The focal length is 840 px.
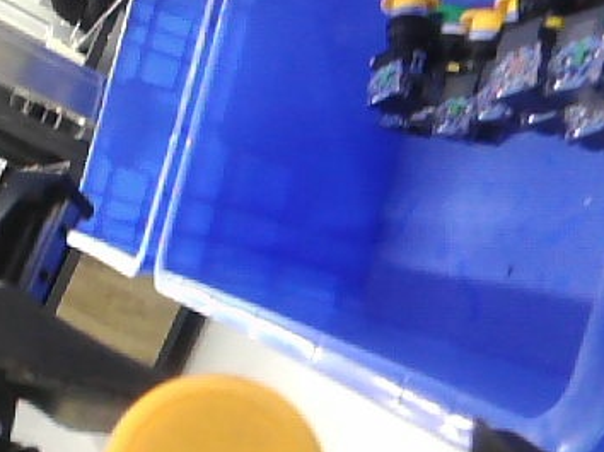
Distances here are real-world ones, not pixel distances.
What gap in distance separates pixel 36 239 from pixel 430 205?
1.300 ft

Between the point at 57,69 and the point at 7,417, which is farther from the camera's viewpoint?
the point at 57,69

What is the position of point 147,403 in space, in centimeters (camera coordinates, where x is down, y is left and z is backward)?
(3.1, 2.7, -14.4)

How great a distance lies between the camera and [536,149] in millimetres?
513

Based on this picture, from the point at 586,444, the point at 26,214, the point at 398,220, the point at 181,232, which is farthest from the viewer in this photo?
the point at 398,220

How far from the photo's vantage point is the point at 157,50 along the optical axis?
1030 mm

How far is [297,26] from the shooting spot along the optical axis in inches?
23.90

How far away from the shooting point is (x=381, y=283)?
620 millimetres

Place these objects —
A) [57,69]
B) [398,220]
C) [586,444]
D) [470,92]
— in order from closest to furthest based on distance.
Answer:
[586,444]
[470,92]
[398,220]
[57,69]

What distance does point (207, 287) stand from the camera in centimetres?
47.4

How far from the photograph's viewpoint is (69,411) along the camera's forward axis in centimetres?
20.7

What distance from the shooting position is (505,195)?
52.4cm

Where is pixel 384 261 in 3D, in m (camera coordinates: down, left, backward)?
(0.026, -0.060, -0.623)

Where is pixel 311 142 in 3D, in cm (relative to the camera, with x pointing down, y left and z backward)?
(-6.0, -0.6, -61.6)

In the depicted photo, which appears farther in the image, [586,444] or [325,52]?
[325,52]

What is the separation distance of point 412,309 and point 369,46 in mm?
195

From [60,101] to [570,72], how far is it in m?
0.74

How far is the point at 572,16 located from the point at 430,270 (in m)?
0.20

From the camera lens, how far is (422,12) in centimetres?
57.3

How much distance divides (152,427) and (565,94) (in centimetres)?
33.5

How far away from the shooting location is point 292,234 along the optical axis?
0.61 metres

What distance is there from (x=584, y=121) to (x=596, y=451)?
272 millimetres

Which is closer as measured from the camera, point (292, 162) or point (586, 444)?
point (586, 444)
